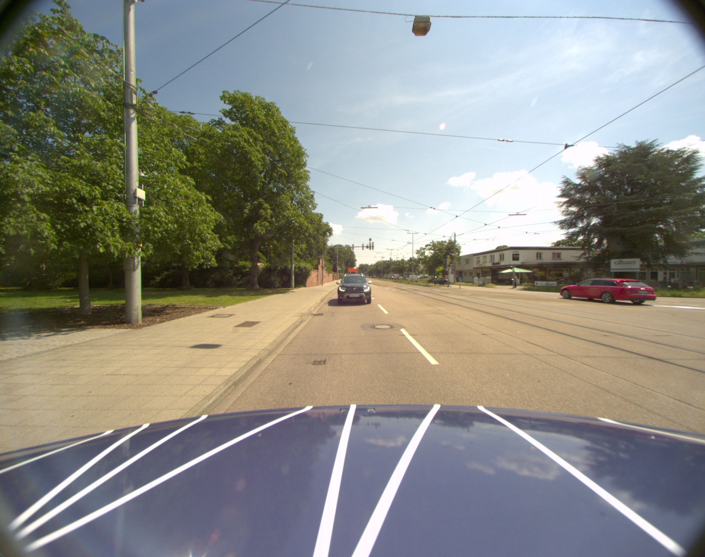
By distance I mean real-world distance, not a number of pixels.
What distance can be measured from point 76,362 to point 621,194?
53.7m

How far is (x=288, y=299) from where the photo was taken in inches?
614

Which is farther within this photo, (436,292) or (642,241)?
(642,241)

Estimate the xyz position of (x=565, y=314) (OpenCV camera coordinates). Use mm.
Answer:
(9336, 1455, 10949)

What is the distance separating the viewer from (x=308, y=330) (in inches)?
302

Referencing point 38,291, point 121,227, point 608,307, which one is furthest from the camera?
point 38,291

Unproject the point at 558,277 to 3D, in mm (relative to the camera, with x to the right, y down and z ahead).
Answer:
(34325, -723, 41477)

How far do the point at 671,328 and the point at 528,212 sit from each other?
1879 centimetres

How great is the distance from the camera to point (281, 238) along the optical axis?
56.1 feet

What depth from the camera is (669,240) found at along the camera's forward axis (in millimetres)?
28878

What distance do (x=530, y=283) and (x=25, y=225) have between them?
45418mm

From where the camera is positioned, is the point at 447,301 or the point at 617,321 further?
the point at 447,301

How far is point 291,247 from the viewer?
79.8ft

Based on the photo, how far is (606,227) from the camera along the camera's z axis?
31.2 m

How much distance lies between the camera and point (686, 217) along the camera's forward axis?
86.1 ft

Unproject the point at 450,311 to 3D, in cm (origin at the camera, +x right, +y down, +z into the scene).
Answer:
(463, 143, 1187)

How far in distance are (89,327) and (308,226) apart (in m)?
12.4

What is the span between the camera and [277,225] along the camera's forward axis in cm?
1677

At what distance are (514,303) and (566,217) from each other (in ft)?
95.9

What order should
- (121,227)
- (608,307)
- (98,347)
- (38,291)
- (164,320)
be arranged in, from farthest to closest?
1. (38,291)
2. (608,307)
3. (164,320)
4. (121,227)
5. (98,347)

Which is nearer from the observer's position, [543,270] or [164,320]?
[164,320]

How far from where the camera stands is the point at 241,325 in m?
7.87

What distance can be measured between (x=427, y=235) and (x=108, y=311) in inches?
840
